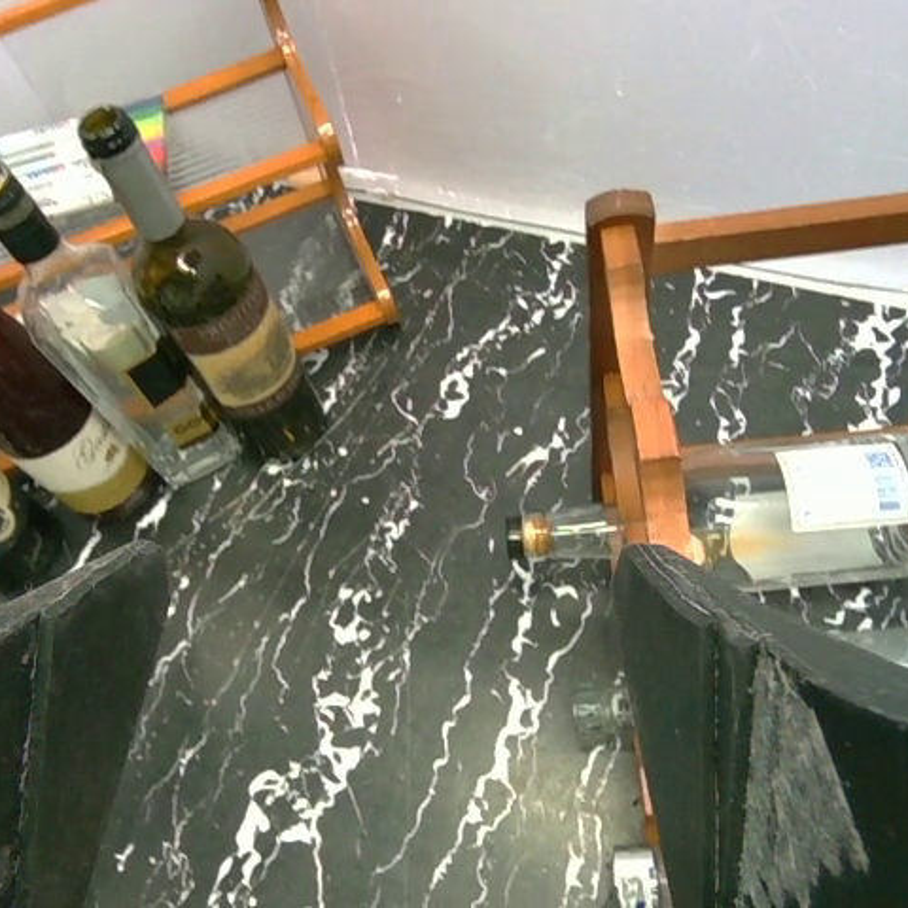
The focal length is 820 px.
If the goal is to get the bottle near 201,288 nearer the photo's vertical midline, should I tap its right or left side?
left
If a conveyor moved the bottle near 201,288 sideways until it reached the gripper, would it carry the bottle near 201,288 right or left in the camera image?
right
